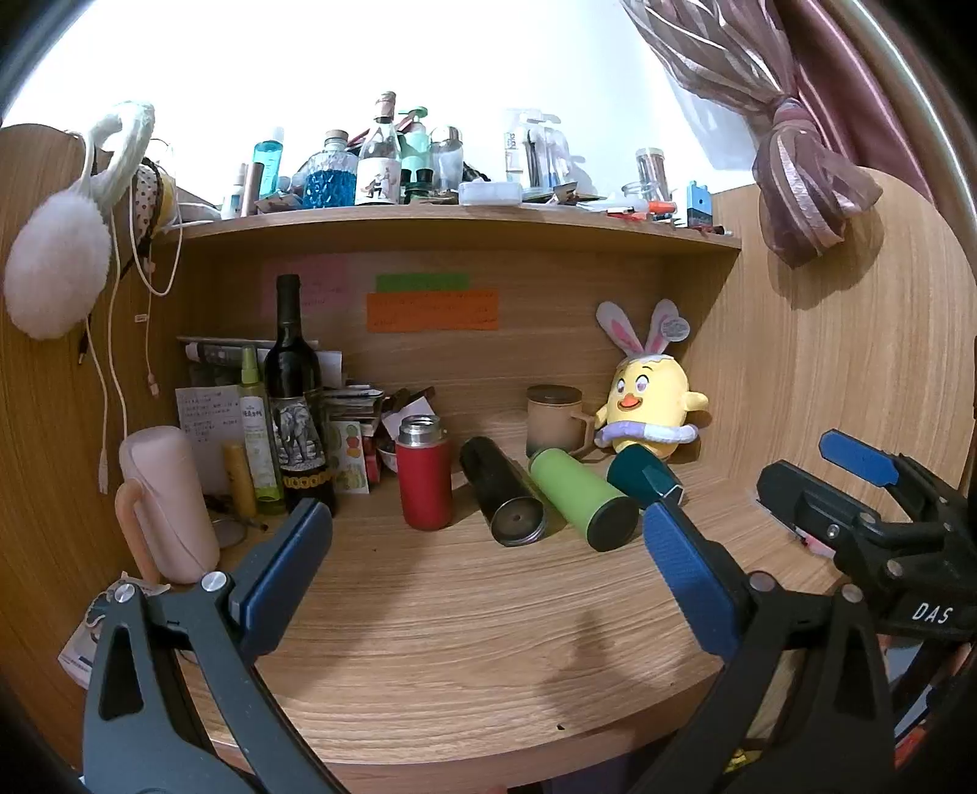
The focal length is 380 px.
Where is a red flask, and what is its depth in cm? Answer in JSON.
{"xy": [422, 444], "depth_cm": 39.2}
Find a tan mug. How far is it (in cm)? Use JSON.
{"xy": [557, 422], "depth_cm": 56.5}
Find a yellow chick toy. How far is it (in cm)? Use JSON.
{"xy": [649, 400], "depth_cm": 54.2}
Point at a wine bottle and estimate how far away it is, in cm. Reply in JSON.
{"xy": [293, 378], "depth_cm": 37.3}
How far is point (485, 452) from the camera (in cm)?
49.7
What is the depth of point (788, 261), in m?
0.307
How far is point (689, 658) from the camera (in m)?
0.208
